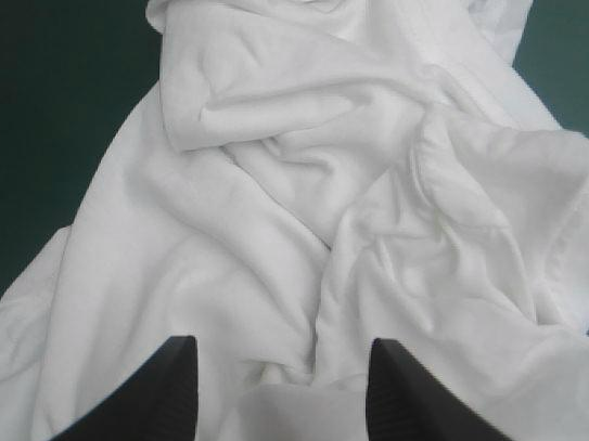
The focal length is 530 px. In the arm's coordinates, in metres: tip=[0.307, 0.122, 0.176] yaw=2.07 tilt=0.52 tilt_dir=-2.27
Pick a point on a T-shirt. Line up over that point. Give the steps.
T-shirt: pixel (299, 216)
Going straight down, the gripper lands at: (322, 347)
Error right in the picture ≈ -0.010 m
Error up in the picture ≈ 0.051 m
Picture right, in the arm's axes = (cos(yaw), sin(yaw)) = (cos(2.07), sin(2.07)) = (-0.479, 0.878)
Picture up, in the arm's axes = (-sin(yaw), cos(yaw)) = (-0.878, -0.479)
Move = error right × picture right + error up × picture up = -0.010 × (-0.479, 0.878) + 0.051 × (-0.878, -0.479) = (-0.040, -0.033) m
Target = tip + move = (0.307, 0.122) + (-0.040, -0.033) = (0.267, 0.089) m
Distance to move = √((-0.040)² + (-0.033)²) = 0.052 m
Lined up already (within 0.02 m)? 0.052 ≥ 0.02, so no
